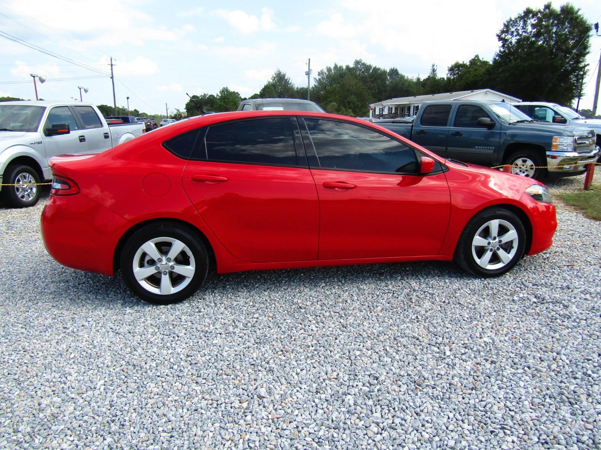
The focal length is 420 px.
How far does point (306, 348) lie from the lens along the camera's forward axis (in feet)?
9.76

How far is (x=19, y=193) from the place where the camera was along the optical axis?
24.3 ft

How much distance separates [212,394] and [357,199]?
198 cm

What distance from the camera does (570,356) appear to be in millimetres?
2871

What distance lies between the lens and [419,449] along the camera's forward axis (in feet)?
6.93

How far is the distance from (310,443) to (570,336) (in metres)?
2.18

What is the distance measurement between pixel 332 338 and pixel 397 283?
1199 millimetres

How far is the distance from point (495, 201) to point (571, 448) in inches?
92.2

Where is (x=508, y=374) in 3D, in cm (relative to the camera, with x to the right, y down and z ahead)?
(132, 95, 268)

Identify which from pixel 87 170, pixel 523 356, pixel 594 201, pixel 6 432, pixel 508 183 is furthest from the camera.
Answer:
pixel 594 201

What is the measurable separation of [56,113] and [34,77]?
87.4 ft

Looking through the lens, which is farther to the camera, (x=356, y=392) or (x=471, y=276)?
(x=471, y=276)

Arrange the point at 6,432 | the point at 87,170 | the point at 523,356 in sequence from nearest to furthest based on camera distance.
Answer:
the point at 6,432 < the point at 523,356 < the point at 87,170

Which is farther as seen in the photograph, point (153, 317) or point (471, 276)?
point (471, 276)

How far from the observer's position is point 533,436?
219 centimetres

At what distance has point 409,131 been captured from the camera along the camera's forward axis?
35.0ft

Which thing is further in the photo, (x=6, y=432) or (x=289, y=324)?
(x=289, y=324)

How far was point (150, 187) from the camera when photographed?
3387 millimetres

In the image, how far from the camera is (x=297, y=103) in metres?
9.48

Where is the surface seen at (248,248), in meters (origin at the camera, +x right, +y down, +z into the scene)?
(-0.45, 0.20, 3.63)

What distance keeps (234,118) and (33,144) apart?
5896 mm

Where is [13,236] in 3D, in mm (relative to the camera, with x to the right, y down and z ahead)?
(-3882, 149, 5715)

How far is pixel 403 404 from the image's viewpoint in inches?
95.3
